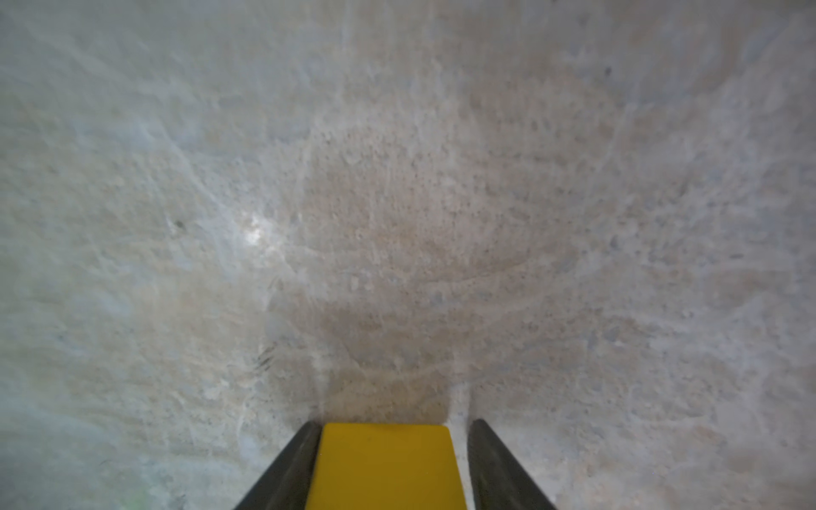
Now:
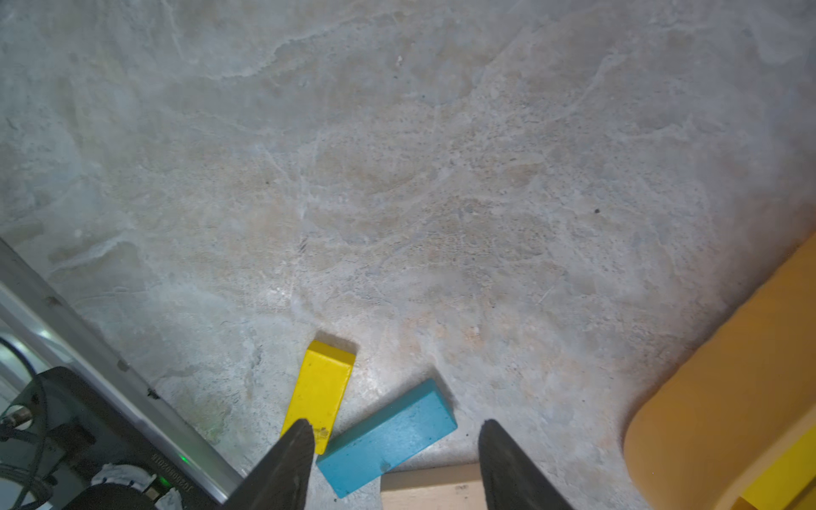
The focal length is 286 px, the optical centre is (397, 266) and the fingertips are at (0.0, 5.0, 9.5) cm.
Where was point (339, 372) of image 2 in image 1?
out of view
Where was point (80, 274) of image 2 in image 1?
out of view
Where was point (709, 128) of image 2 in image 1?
out of view
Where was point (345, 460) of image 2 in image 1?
out of view
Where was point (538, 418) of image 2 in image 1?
out of view
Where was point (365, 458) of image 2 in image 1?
out of view
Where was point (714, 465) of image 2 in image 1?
out of view
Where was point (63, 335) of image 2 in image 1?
out of view
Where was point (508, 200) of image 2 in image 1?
[689, 329]
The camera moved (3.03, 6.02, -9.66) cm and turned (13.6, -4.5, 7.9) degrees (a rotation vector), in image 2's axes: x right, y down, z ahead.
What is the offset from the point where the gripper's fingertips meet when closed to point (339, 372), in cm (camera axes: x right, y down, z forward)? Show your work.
In image 1: out of view, so can't triangulate
Depth: about 16.7 cm
Right of the camera: about -3.3 cm
Down from the camera: about 5.8 cm
From the fingertips = (right, down, depth) - fingertips = (-3.3, 5.8, 16.7) - (0.0, 5.0, 9.5) = (-3.3, 0.8, 7.2) cm
If I closed now, would that point be between the fingertips? no
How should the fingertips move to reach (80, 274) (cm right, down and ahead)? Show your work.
In image 1: out of view, so can't triangulate
Depth: about 17.6 cm
Right of the camera = (x - centre x) * depth / focal length = (80 - 397) * 17.6 / 286 = -19.5 cm
Down from the camera = (y - centre y) * depth / focal length = (274 - 266) * 17.6 / 286 = 0.5 cm
From the fingertips = (right, down, depth) - fingertips = (-19.5, 0.5, 17.6) - (0.0, 5.0, 9.5) = (-19.5, -4.5, 8.1) cm
If I closed now, would that point be between the fingertips? no
